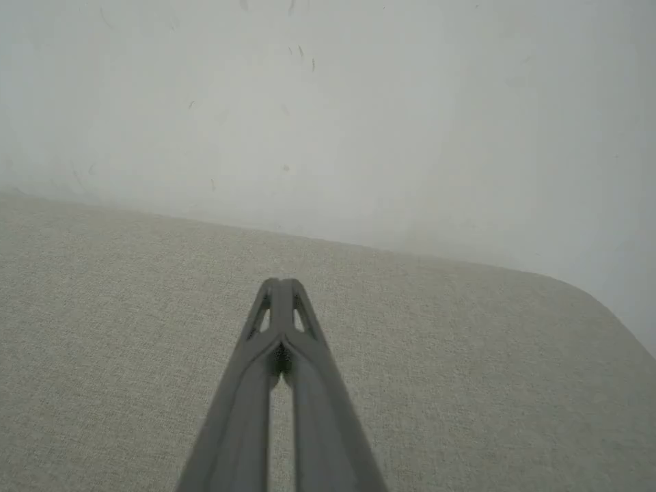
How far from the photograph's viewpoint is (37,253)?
314mm

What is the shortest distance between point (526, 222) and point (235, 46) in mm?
516

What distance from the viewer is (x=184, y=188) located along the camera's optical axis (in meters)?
0.570

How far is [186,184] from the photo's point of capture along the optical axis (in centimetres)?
56.6

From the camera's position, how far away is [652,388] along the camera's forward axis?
336 millimetres

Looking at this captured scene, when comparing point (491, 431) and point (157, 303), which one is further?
point (157, 303)

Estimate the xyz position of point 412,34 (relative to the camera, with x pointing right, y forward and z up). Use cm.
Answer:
(10.5, 43.4, 26.6)

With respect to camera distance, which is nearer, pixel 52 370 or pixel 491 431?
pixel 52 370

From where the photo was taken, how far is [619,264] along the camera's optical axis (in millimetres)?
612

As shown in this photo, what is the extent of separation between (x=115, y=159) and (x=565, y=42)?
0.674m

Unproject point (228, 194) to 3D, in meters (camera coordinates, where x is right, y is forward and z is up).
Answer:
(-0.174, 0.572, 0.090)

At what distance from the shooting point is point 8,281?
0.892ft

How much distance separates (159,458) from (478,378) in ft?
0.809

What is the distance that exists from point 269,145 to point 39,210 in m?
0.336

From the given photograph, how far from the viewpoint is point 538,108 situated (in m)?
0.478

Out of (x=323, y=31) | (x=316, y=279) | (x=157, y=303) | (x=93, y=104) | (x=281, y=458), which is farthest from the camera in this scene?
(x=93, y=104)

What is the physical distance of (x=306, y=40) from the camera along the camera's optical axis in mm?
439

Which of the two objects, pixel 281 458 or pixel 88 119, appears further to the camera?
pixel 88 119

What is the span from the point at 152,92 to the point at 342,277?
15.90 inches

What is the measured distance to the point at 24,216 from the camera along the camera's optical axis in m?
0.380

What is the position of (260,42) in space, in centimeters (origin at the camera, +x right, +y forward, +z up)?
(-9.1, 44.1, 27.4)

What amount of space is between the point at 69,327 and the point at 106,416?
92 mm

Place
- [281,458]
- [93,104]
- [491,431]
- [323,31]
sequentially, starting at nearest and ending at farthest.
[281,458] → [491,431] → [323,31] → [93,104]
